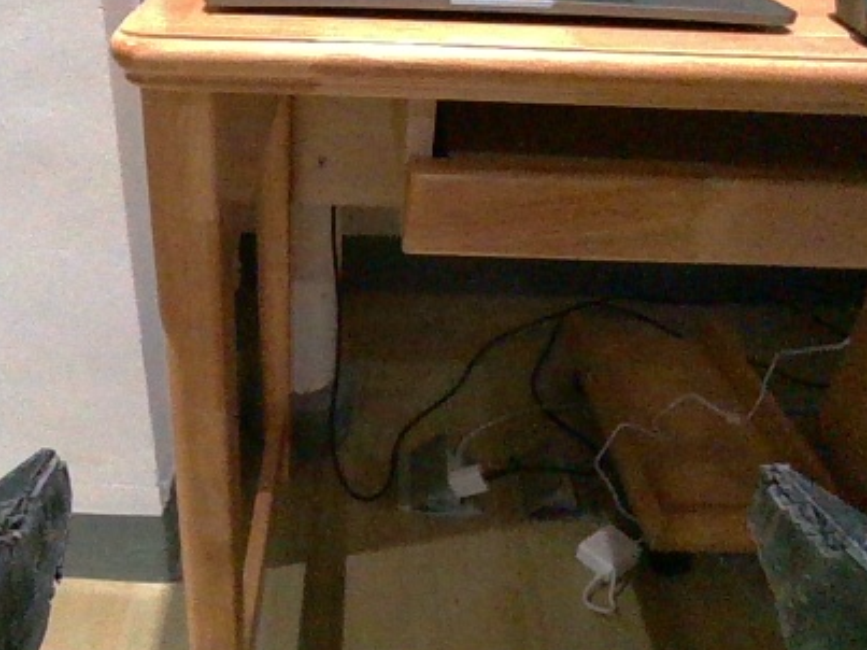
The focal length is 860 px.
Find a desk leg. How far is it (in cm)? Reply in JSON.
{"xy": [188, 235], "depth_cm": 46.1}
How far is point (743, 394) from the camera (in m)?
1.196
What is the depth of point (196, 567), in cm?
60.9
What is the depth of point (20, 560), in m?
0.086
